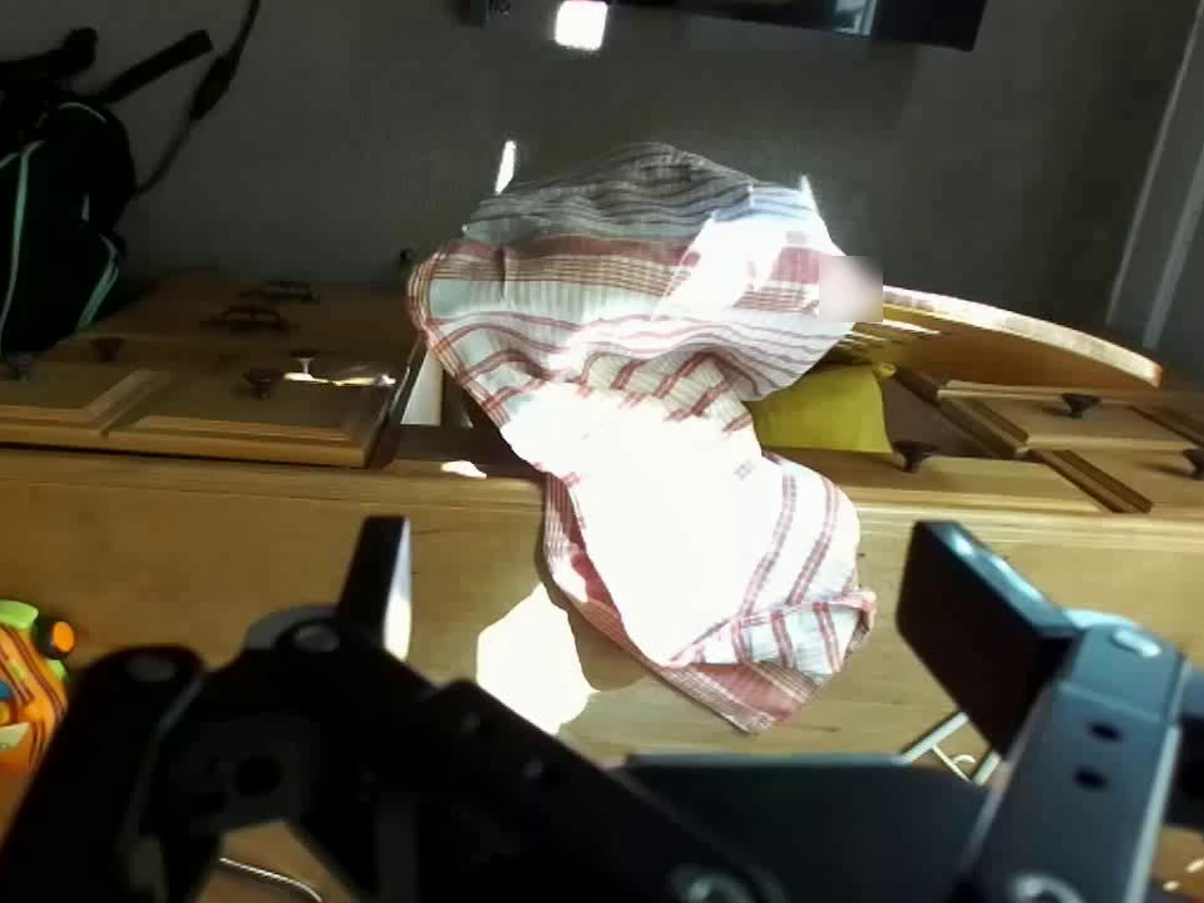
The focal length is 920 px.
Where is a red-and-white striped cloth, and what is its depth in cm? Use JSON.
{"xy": [612, 309], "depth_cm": 51.9}
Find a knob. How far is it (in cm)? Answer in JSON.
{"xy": [913, 449], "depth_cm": 71.9}
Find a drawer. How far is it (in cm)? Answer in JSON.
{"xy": [1192, 484], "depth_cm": 69.8}
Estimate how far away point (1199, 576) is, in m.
0.606
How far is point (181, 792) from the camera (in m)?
0.097
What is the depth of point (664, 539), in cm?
59.8
